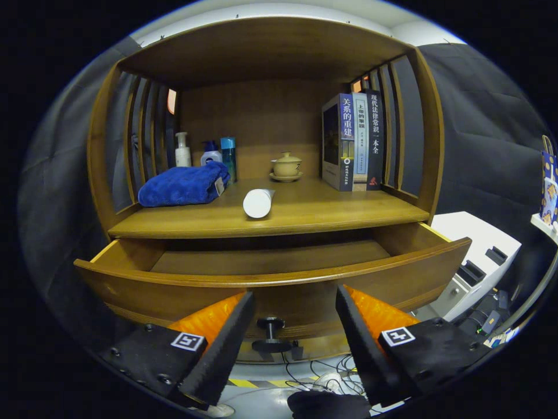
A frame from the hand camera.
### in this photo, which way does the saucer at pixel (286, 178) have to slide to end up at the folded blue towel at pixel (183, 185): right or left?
Left

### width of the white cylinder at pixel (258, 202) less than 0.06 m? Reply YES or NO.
YES

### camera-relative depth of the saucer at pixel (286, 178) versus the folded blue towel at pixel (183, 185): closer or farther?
Farther

